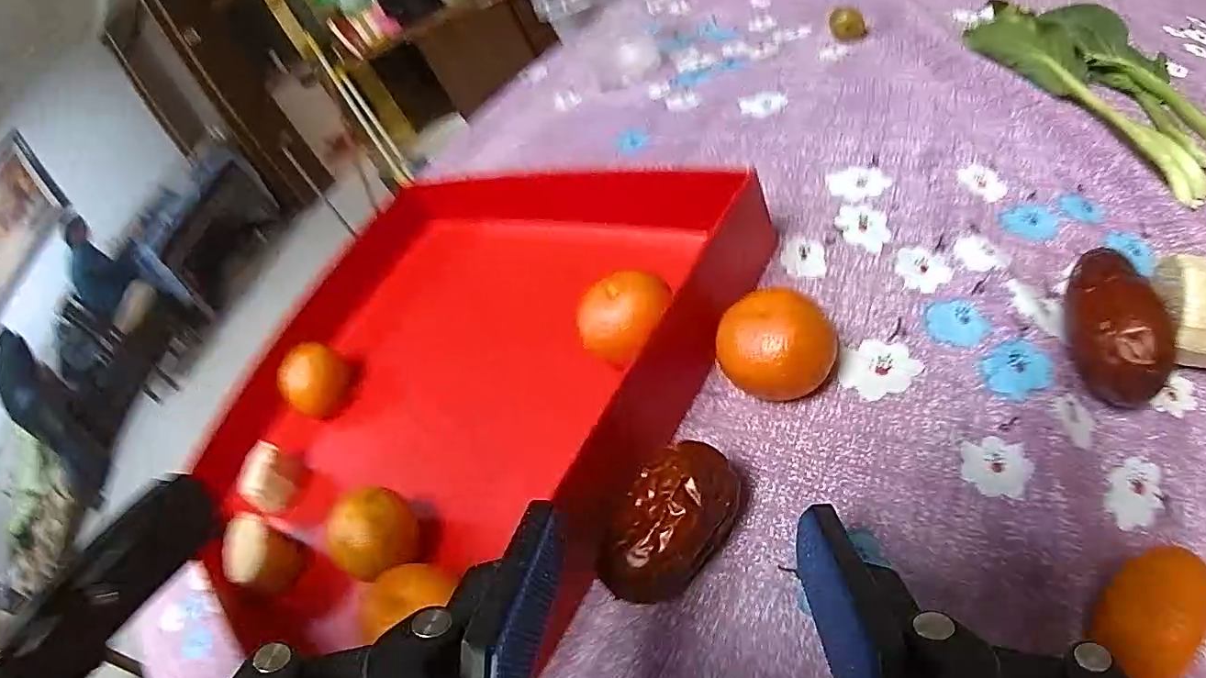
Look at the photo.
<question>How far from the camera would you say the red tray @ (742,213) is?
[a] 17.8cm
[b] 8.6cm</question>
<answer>a</answer>
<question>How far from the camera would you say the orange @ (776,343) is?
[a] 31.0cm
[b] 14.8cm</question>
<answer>b</answer>
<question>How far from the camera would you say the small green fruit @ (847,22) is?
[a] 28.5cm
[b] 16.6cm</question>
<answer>a</answer>
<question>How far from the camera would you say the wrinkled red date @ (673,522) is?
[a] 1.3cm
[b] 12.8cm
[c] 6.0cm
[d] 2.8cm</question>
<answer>b</answer>
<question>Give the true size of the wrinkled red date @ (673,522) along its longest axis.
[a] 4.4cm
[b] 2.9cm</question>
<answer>a</answer>
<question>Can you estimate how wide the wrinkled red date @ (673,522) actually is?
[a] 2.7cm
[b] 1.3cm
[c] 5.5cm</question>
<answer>a</answer>
